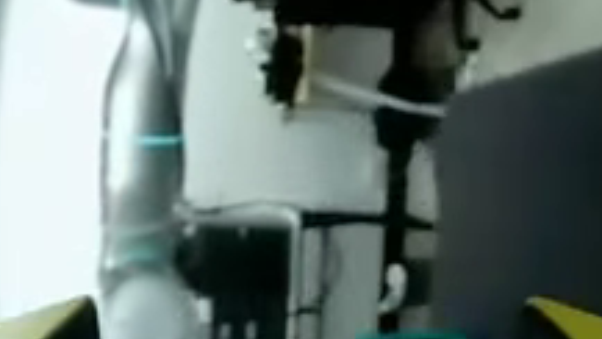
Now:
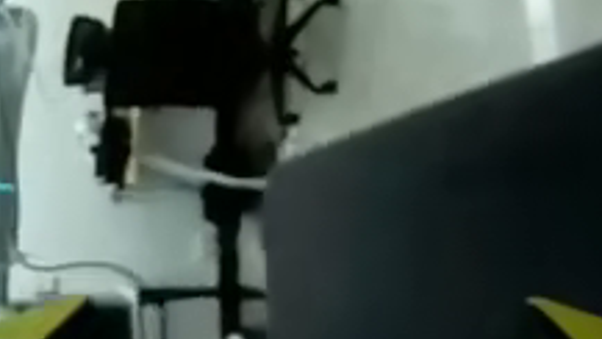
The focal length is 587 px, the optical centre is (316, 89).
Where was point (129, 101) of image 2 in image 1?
[301, 19]
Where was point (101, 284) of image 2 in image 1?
[260, 209]
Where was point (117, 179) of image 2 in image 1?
[287, 98]
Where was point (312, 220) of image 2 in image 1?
[482, 160]
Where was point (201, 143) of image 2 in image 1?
[376, 64]
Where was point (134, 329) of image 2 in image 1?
[293, 251]
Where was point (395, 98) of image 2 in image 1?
[579, 32]
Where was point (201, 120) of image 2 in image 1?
[377, 41]
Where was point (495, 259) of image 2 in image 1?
out of view
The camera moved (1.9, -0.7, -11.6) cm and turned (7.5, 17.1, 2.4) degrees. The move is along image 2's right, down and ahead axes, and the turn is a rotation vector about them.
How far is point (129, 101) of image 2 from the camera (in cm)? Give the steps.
In image 1: (301, 19)
Lens distortion: too large to triangulate
Depth by eye ≈ 209.7 cm
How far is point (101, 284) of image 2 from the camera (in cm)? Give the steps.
In image 1: (260, 209)
Lens distortion: too large to triangulate
Depth by eye ≈ 292.1 cm
